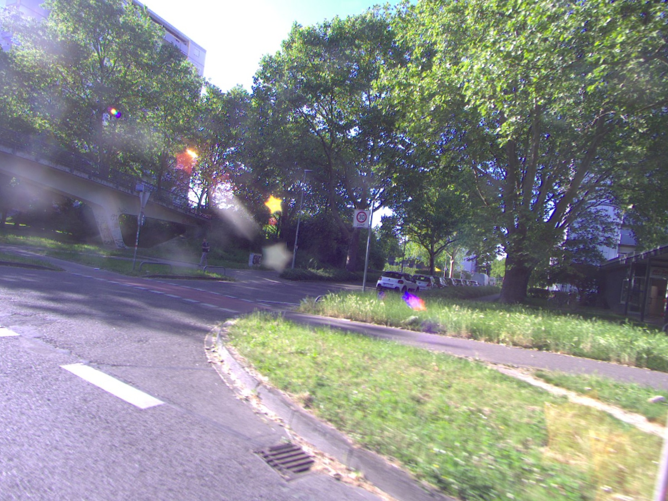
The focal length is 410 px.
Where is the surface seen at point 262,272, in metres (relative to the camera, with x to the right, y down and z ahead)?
(-4.96, 1.50, 28.46)

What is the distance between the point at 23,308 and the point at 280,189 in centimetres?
3044

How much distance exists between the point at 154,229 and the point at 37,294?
107 ft

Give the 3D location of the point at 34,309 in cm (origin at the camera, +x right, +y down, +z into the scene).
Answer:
(-517, 98, 698)

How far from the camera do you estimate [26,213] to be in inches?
1591

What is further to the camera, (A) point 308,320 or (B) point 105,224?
(B) point 105,224

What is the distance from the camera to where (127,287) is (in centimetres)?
1162

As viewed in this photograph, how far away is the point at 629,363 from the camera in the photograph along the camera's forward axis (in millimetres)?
7906

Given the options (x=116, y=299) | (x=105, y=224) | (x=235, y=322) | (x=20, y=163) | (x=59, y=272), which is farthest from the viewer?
(x=105, y=224)

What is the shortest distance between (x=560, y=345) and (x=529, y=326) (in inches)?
29.5

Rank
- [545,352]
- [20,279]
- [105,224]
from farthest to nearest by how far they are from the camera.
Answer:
1. [105,224]
2. [20,279]
3. [545,352]

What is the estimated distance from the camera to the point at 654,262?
24.4 metres

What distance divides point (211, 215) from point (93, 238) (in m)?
9.82

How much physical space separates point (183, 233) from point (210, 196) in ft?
23.5

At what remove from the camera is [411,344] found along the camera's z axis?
7875mm

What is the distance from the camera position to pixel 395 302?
12286 mm

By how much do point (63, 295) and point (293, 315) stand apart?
518 cm

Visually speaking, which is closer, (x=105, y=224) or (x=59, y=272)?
(x=59, y=272)

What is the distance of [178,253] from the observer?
31260 mm

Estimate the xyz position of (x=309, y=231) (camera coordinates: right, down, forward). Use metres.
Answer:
(-2.85, -2.09, 46.78)

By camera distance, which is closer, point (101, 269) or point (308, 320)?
point (308, 320)

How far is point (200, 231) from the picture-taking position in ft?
128

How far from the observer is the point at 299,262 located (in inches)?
1581
